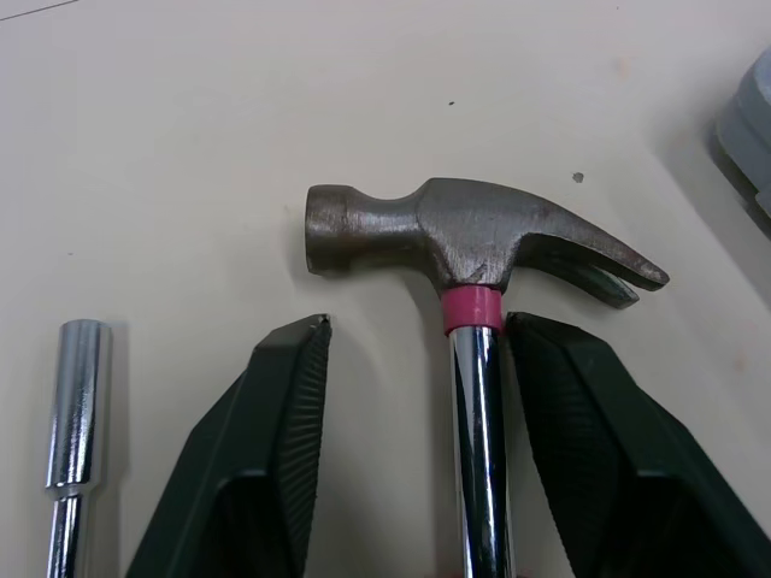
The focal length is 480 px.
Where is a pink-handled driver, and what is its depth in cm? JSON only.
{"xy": [75, 399], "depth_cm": 9.8}
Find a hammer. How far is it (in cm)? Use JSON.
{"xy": [475, 235], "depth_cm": 10.0}
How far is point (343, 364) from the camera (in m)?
0.101
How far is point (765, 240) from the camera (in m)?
0.110
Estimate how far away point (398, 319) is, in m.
0.104
